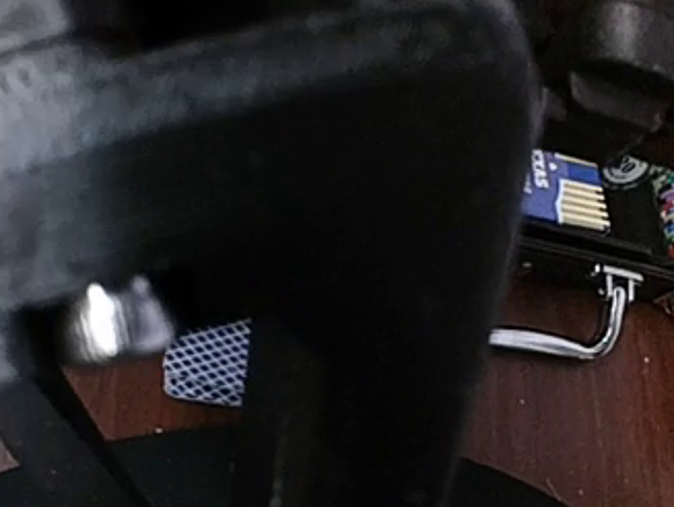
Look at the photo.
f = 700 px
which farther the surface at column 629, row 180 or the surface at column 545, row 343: the surface at column 629, row 180
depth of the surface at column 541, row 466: 292mm
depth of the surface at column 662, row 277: 330mm
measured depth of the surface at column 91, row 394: 240mm
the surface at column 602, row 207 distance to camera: 338mm
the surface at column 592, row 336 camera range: 334mm
